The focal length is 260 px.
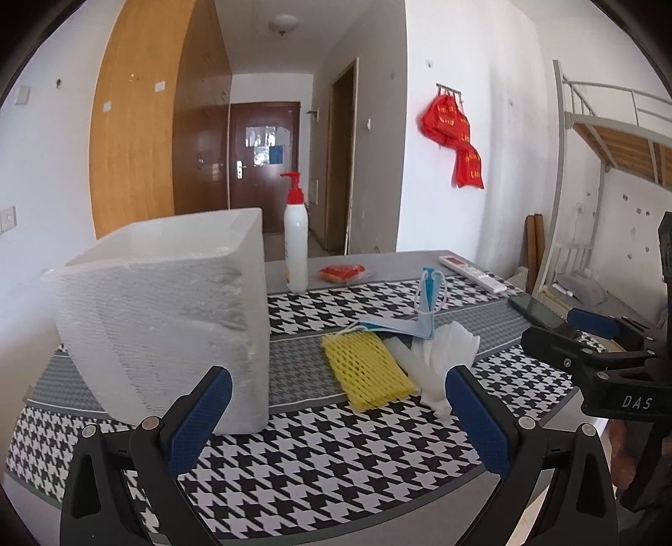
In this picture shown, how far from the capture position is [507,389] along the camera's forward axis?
238mm

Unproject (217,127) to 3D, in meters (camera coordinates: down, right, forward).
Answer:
(-1.767, -1.297, 2.143)

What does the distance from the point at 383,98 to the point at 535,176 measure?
1.49 metres

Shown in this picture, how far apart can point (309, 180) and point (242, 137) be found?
1220mm

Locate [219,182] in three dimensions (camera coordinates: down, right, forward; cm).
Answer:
(-125.9, -136.4, 256.2)

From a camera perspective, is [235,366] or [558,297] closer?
[235,366]

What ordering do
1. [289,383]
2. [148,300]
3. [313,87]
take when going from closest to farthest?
[148,300], [289,383], [313,87]

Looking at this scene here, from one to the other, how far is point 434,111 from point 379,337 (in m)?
1.42

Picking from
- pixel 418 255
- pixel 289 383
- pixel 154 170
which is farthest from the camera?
pixel 154 170

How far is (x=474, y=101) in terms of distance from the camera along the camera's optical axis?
1191 millimetres

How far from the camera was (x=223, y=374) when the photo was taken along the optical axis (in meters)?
0.10

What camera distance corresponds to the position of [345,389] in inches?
9.43

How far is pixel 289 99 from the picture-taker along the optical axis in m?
2.96

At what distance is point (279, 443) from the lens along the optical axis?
189 mm

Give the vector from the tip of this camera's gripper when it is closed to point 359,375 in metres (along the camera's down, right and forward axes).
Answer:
(0.048, 0.022, 0.119)

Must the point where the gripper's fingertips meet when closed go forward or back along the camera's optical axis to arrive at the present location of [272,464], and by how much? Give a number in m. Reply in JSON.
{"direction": "forward", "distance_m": 0.039}

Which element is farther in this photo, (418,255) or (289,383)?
(418,255)

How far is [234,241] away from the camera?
0.14 meters

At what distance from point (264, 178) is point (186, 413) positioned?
388.5cm

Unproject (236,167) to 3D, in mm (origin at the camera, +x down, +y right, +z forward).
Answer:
(-1791, -1458, 3208)

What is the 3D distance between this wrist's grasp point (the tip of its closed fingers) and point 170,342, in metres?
0.11

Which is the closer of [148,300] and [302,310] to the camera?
[148,300]

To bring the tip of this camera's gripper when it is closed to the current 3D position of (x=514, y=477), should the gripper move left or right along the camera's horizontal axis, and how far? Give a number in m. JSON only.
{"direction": "right", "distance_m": 0.045}

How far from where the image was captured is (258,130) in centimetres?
305.4

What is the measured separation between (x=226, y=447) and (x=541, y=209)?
274.1 cm

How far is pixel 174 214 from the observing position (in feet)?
3.78

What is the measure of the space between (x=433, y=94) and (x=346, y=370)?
1.62 meters
